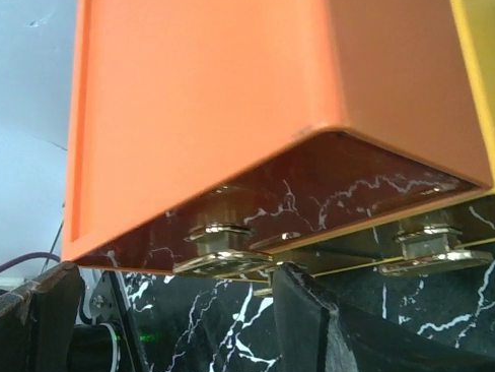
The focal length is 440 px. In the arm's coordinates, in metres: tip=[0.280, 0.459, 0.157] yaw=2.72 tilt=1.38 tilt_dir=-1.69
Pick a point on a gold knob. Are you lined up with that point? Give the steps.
Gold knob: pixel (222, 245)
Where the gripper would land if it went straight down: (405, 301)
Error right in the image ≈ 0.009 m, after correcting for the viewing angle (in raw pixels, the point is left of the landing spot)
Error up in the image ≈ 0.009 m
Image right, in the arm's axes = (cos(yaw), sin(yaw)) = (cos(2.72), sin(2.72)) = (-0.912, 0.409)
Image up, in the arm's axes = (-sin(yaw), cos(yaw)) = (-0.409, -0.912)
Move = error right × image right + error up × image up = 0.009 × (-0.912, 0.409) + 0.009 × (-0.409, -0.912) = (-0.012, -0.005) m
Target = tip + move = (0.280, 0.459) + (-0.012, -0.005) = (0.268, 0.454) m
Length of the move = √((-0.012)² + (-0.005)²) = 0.013 m
Lined up (within 0.02 m)? 0.013 < 0.02, so yes
